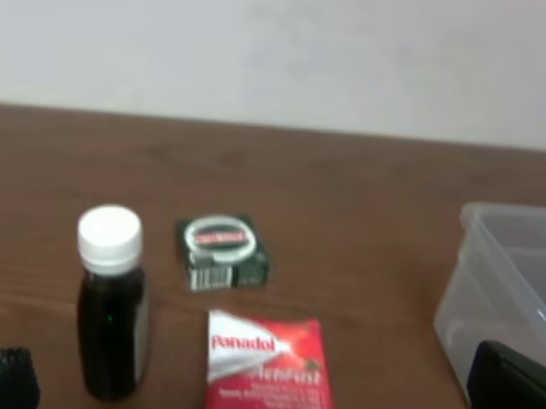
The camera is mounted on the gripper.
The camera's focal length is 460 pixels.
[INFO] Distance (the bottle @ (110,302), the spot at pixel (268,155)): 13.7 in.
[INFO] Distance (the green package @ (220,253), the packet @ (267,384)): 4.8 in.
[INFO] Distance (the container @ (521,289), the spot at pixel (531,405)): 7.6 in.
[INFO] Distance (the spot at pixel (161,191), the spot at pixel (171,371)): 8.2 in.
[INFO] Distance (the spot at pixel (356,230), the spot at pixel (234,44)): 10.7 in.
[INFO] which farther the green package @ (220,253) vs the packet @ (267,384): The green package.
